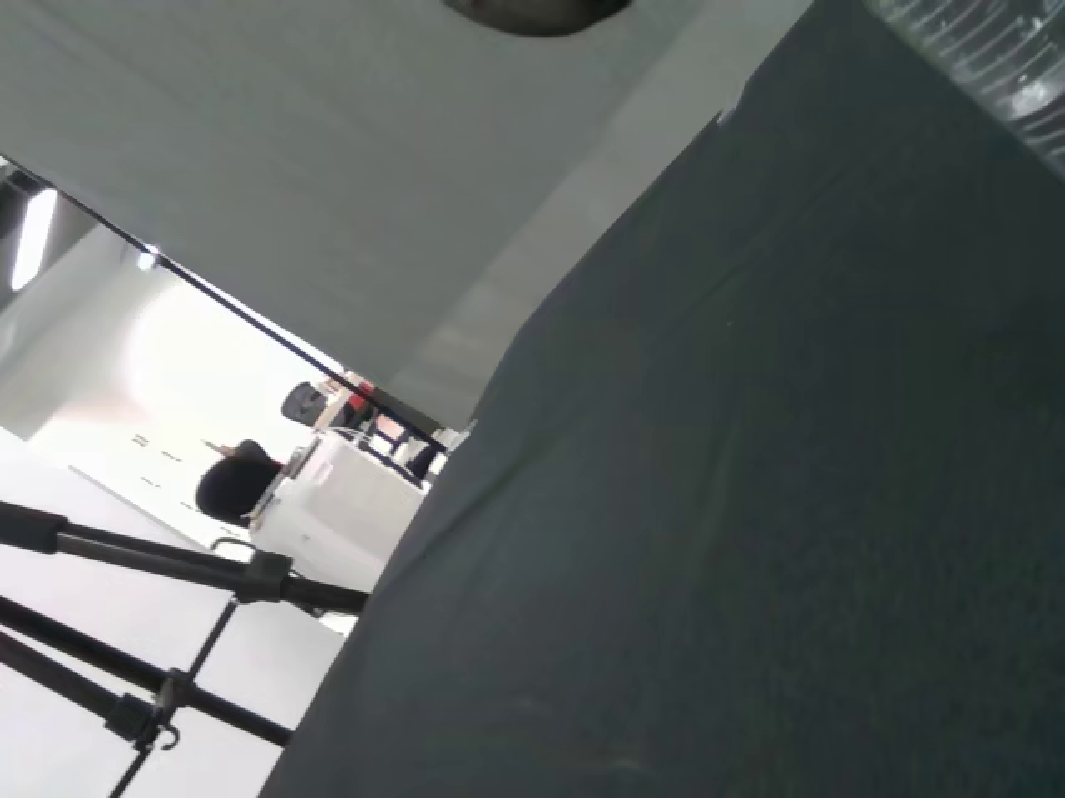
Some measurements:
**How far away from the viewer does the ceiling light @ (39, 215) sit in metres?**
7.712

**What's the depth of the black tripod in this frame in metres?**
0.801

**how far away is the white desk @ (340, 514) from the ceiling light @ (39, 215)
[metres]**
6.109

